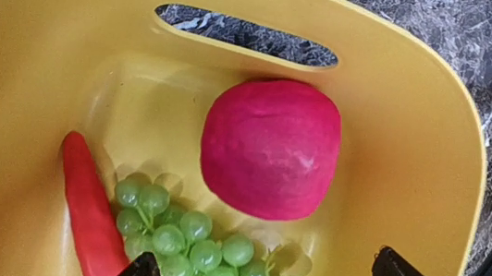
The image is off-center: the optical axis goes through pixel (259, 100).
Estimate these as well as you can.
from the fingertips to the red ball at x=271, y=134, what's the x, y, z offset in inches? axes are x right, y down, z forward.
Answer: (0.1, -1.6, 1.7)
